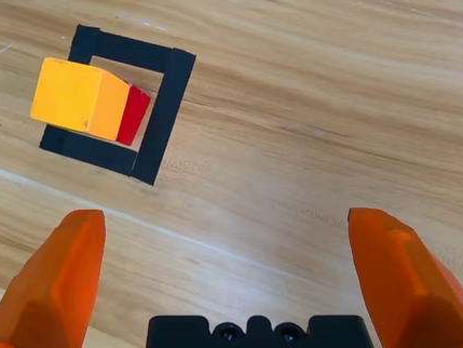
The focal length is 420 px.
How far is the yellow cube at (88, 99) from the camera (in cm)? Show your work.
Physical size ≈ 5.4 cm
Endpoints: (36, 86), (124, 109)
Size in pixels = √((124 - 36)² + (109 - 86)²) = 91 px
Distance = focal length × physical size / size in pixels = 420 × 5.4 / 91 = 24.9 cm
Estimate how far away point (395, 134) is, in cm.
28.5
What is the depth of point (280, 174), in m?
0.300
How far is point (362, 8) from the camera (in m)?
0.291
